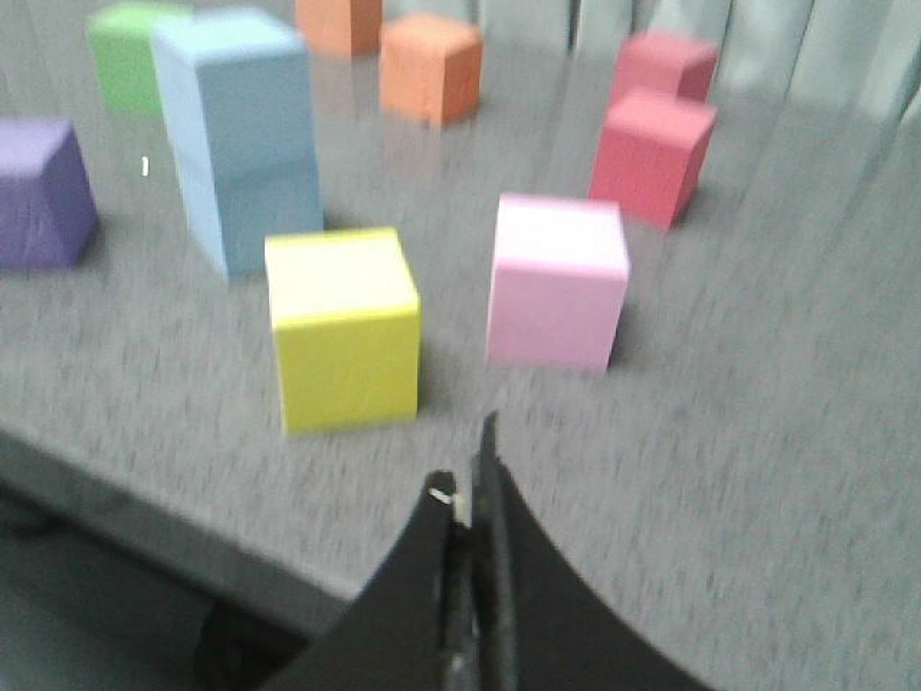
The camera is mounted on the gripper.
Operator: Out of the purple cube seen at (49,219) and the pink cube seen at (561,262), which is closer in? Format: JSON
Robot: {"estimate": "pink cube"}
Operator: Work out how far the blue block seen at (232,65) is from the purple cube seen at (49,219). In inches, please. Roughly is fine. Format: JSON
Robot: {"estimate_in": 5}
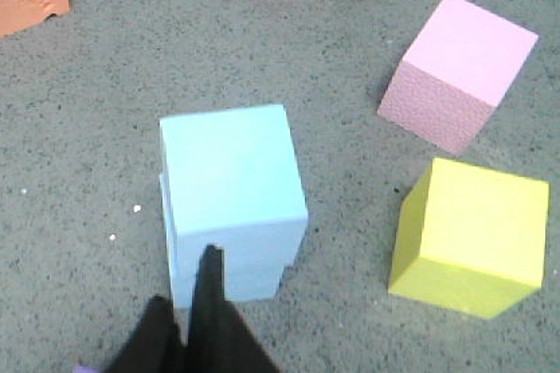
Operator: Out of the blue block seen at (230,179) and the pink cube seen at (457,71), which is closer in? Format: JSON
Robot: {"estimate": "blue block"}
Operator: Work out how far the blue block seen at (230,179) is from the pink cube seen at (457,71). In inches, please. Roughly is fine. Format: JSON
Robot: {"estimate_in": 7}
